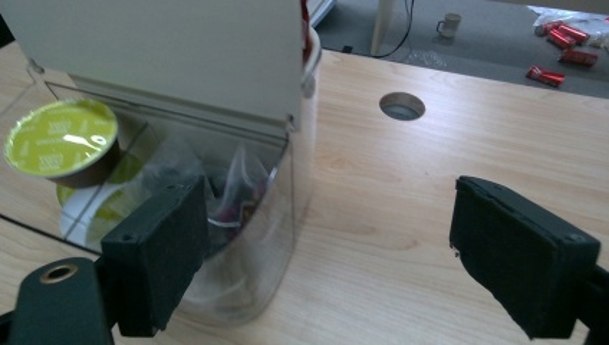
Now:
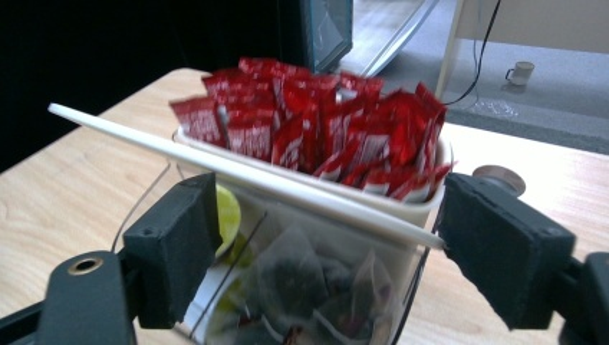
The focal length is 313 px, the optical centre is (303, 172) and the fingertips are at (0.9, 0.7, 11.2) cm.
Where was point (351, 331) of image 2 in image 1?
[224, 217]
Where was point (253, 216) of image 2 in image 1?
[132, 128]
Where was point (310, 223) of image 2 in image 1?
[190, 129]
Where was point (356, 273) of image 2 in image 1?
[230, 168]
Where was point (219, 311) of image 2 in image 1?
[97, 220]
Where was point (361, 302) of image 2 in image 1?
[233, 192]
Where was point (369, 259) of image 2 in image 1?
[239, 153]
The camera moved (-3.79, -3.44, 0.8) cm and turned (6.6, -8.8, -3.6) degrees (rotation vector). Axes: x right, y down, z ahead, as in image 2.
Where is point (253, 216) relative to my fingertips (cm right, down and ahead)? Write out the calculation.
In image 1: (132, 128)
Lens distortion: small
Corrected for the turn = (132, 128) rotated by (-6.6, 8.8, 3.6) degrees = (193, 158)
Parallax in x = 193 − 253 = -60 px
Pixels from centre = 193 − 303 = -110 px
Depth = (focal length × move right − pixels from centre × move ahead) / parallax = (313 × (-3.79) − (-110) × 0.8) / (-60) = (-1186.27 − (-88)) / (-60) = -1098.27 / (-60) = 18.3 cm
Right of the camera = (x − centre x) × depth / focal length = (253 − 303) × 18.3 / 313 = -2.9 cm
Down from the camera = (y − centre y) × depth / focal length = (216 − 172) × 18.3 / 313 = 2.6 cm
From the fingertips = (right, down, depth) − fingertips = (-2.9, 2.6, 18.3) − (0.9, 0.7, 11.2) = (-3.8, 1.9, 7.1) cm
If I closed now, would that point be between the fingertips? no
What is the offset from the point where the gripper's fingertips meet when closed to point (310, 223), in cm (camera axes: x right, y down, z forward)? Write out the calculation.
In image 1: (190, 129)
Lens distortion: small
Corrected for the turn = (190, 129) rotated by (-6.6, 8.8, 3.6) degrees = (244, 161)
Parallax in x = 244 − 310 = -66 px
Pixels from centre = 244 − 303 = -59 px
Depth = (focal length × move right − pixels from centre × move ahead) / parallax = (313 × (-3.79) − (-59) × 0.8) / (-66) = (-1186.27 − (-47.2)) / (-66) = -1139.07 / (-66) = 17.3 cm
Right of the camera = (x − centre x) × depth / focal length = (310 − 303) × 17.3 / 313 = 0.4 cm
Down from the camera = (y − centre y) × depth / focal length = (223 − 172) × 17.3 / 313 = 2.8 cm
From the fingertips = (right, down, depth) − fingertips = (0.4, 2.8, 17.3) − (0.9, 0.7, 11.2) = (-0.5, 2.1, 6.1) cm
If I closed now, would that point be between the fingertips? no
